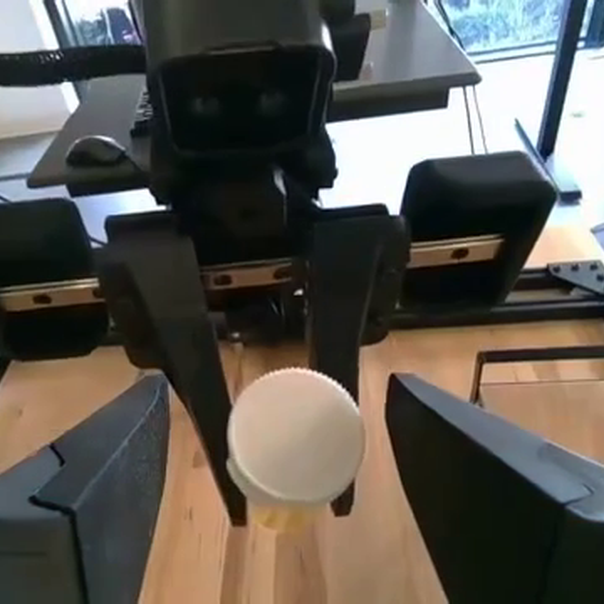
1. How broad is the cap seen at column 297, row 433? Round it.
1 in
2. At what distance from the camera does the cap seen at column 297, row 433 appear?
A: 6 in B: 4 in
B: 4 in
